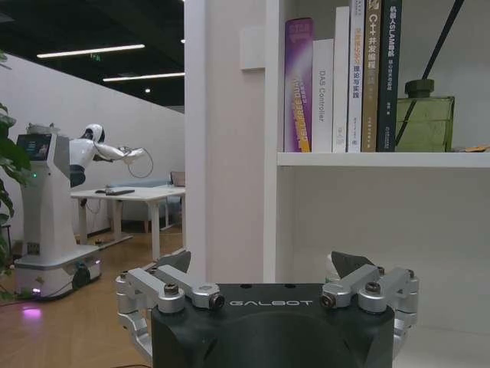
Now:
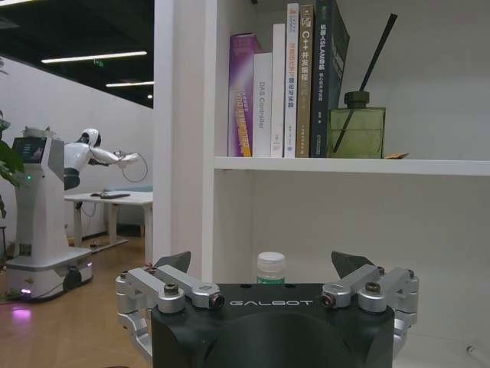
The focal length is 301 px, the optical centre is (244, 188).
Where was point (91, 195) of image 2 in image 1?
[96, 191]
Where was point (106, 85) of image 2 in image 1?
[103, 79]
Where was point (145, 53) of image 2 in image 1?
[144, 46]
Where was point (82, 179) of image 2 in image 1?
[87, 175]
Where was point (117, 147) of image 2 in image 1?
[119, 143]
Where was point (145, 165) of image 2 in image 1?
[150, 160]
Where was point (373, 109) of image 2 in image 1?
[438, 98]
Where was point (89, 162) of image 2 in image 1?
[94, 158]
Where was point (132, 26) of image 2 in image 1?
[130, 18]
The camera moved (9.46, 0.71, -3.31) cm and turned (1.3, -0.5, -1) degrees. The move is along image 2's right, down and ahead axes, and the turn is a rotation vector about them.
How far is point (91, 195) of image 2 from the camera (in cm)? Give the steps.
In image 1: (96, 191)
Lens distortion: small
With the camera's turn undone = (96, 191) rotated by (-1.3, 0.5, 1) degrees = (99, 195)
Parallax in x = 99 - 91 = 8 px, too small to triangulate
Depth by eye ≈ 337.8 cm
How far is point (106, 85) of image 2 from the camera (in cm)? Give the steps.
In image 1: (103, 79)
Lens distortion: small
With the camera's turn undone = (103, 79) rotated by (-1.3, 0.5, 1) degrees = (109, 85)
Parallax in x = 109 - 106 = 3 px, too small to triangulate
Depth by eye ≈ 621.5 cm
